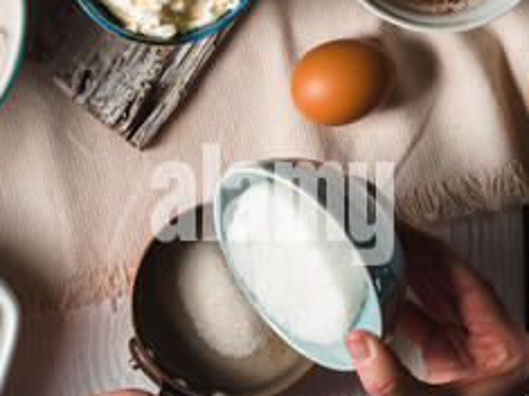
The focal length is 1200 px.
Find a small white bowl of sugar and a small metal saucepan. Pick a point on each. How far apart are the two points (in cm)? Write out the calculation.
Small white bowl of sugar: at (311, 253), depth ≈ 61.6 cm
Small metal saucepan: at (183, 363), depth ≈ 68.9 cm
Offset in the image plane ≈ 9.6 cm
Depth offset = 68.9 − 61.6 = 7.3 cm
Straight-line distance = √(offset in the image plane² + depth offset²) = √(9.6² + 7.3²) = 12.1 cm
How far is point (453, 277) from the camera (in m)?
0.666
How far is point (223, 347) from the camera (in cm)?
68.6
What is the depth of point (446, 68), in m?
0.715
